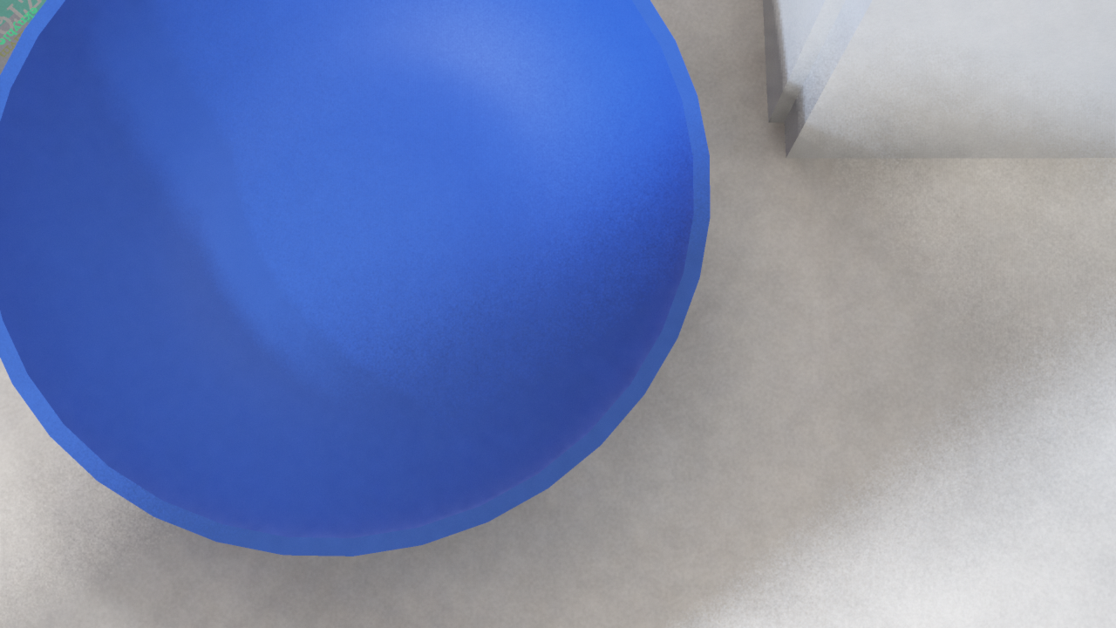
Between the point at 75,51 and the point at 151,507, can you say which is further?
the point at 75,51

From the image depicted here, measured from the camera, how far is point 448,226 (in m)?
0.25

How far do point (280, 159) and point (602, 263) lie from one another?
0.07 metres

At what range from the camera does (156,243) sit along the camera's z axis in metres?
0.24

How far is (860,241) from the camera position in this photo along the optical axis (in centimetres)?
25.1

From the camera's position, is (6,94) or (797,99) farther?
(797,99)

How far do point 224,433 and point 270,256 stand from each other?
1.56 inches

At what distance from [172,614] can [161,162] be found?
0.09 m

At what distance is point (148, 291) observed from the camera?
9.35 inches

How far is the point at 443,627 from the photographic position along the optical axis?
9.16 inches

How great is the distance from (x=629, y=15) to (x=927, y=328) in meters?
0.09

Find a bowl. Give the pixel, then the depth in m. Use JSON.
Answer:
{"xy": [343, 252], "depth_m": 0.246}

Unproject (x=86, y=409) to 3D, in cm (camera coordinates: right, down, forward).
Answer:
(-8.5, 1.7, 21.2)

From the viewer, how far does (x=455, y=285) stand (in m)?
0.24

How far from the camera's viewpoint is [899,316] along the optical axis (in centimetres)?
24.7

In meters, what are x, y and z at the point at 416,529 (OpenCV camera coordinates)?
(-0.024, 0.036, 0.198)

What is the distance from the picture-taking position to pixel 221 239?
246 millimetres

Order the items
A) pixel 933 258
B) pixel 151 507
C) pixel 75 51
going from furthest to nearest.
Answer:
1. pixel 933 258
2. pixel 75 51
3. pixel 151 507
